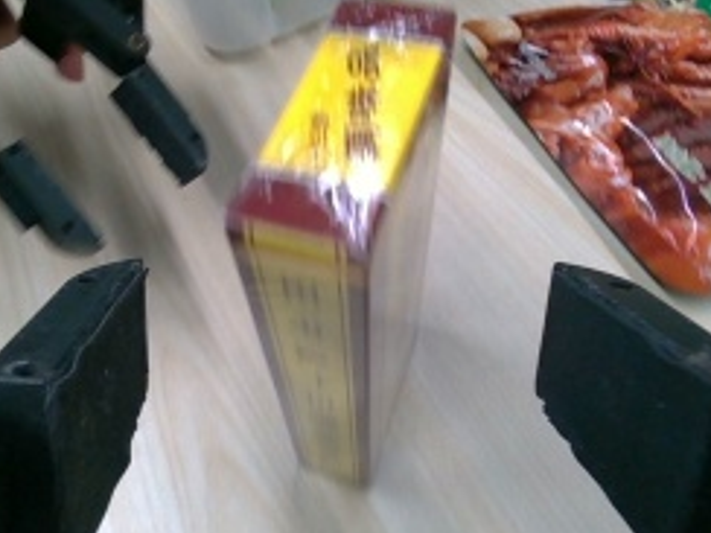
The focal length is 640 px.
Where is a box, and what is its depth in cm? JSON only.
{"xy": [330, 202], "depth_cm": 10.8}
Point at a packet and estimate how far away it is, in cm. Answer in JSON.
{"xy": [700, 91], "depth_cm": 24.8}
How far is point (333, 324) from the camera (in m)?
0.122
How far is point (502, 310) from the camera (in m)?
0.214
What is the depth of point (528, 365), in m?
0.201
